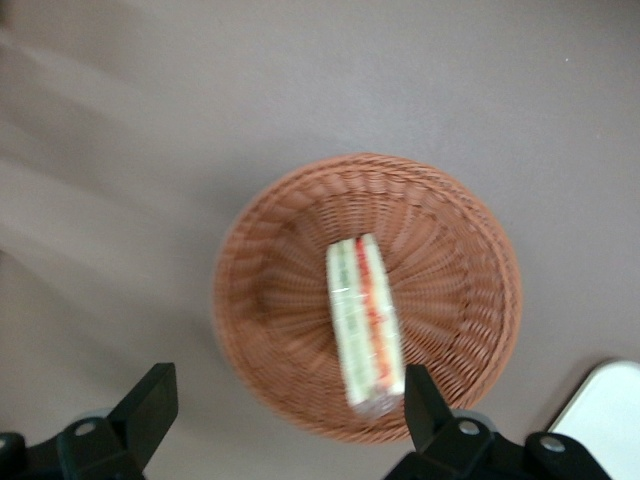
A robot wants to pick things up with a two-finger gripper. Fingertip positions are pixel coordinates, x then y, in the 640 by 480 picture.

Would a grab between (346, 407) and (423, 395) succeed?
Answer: No

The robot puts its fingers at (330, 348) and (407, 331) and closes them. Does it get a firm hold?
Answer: Yes

